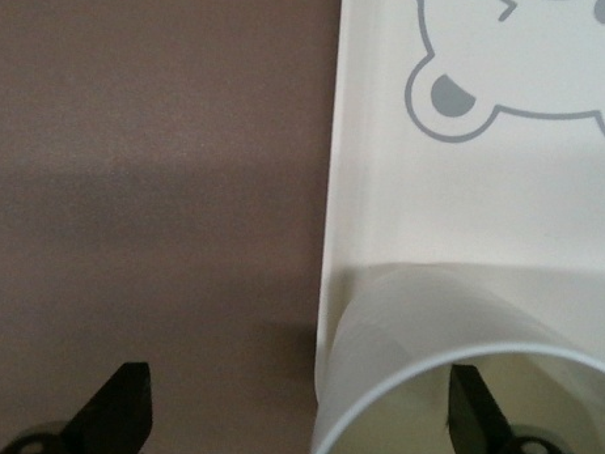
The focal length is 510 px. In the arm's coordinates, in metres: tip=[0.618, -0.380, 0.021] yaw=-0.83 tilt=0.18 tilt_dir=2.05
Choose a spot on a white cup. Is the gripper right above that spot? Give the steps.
White cup: at (419, 319)
Where the gripper would land: (310, 373)
Gap right in the image ≈ 0.038 m
Gap up in the image ≈ 0.027 m
Image right, in the arm's axes = (cos(yaw), sin(yaw)) = (cos(-0.83), sin(-0.83)) = (0.675, -0.738)
Image up, in the arm's axes = (-sin(yaw), cos(yaw)) = (0.738, 0.675)
Move = gap right · image right + gap up · image up = 0.038 · (0.675, -0.738) + 0.027 · (0.738, 0.675) = (0.046, -0.010) m
New position = tip + move = (0.618, -0.380) + (0.046, -0.010) = (0.664, -0.390) m
Distance to move = √(0.046² + (-0.010)²) = 0.047 m
Lined up (within 0.02 m)? 0.047 ≥ 0.02, so no
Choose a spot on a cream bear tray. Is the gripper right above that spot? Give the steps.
Cream bear tray: at (541, 130)
Where the gripper would land: (310, 373)
Gap right in the image ≈ 0.079 m
Gap up in the image ≈ 0.085 m
Image right, in the arm's axes = (cos(yaw), sin(yaw)) = (cos(-0.83), sin(-0.83)) = (0.675, -0.738)
Image up, in the arm's axes = (-sin(yaw), cos(yaw)) = (0.738, 0.675)
Move = gap right · image right + gap up · image up = 0.079 · (0.675, -0.738) + 0.085 · (0.738, 0.675) = (0.116, -0.001) m
New position = tip + move = (0.618, -0.380) + (0.116, -0.001) = (0.734, -0.381) m
Distance to move = √(0.116² + (-0.001)²) = 0.116 m
Lined up (within 0.02 m)? 0.116 ≥ 0.02, so no
